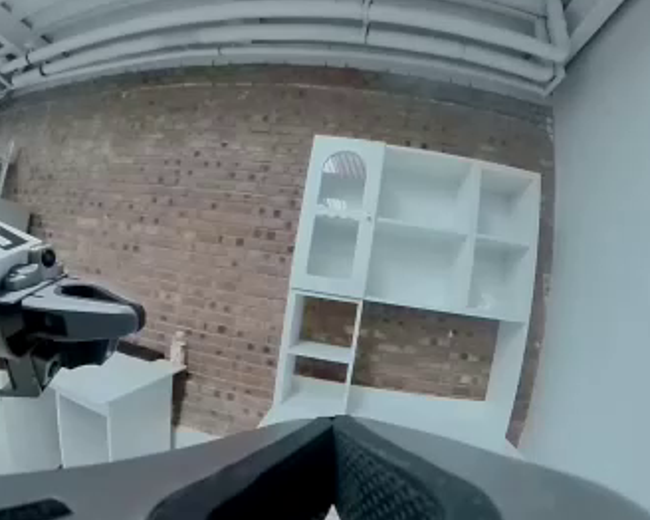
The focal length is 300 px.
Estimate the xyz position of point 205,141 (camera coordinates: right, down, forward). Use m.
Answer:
(-0.725, -0.716, 1.679)

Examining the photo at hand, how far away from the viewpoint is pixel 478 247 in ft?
4.228

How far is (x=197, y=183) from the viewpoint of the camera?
1658 millimetres

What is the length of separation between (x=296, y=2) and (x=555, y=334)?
211.5 cm

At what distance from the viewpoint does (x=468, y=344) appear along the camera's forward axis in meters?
1.433

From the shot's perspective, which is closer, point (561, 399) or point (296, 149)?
point (561, 399)

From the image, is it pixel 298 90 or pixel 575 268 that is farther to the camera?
pixel 298 90

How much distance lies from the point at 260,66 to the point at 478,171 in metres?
1.458

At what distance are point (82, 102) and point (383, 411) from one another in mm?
3005

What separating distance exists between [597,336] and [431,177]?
105.1 cm

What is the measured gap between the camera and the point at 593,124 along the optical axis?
44.22 inches

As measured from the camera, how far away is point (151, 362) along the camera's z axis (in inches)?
56.74

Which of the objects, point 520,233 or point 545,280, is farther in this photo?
point 545,280

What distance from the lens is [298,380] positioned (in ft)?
4.705

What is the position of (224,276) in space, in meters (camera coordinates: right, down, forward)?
(-0.551, 0.091, 1.592)

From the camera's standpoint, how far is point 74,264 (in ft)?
5.596

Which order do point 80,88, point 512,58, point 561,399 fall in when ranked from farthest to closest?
point 80,88, point 512,58, point 561,399

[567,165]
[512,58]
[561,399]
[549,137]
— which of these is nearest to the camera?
[561,399]

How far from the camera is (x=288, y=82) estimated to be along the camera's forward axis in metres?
1.665

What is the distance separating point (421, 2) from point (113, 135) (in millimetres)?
2110

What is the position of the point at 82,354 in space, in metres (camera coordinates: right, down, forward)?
(-0.243, 0.091, 0.242)

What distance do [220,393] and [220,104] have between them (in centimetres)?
172.6

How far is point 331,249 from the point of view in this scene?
122.8 cm
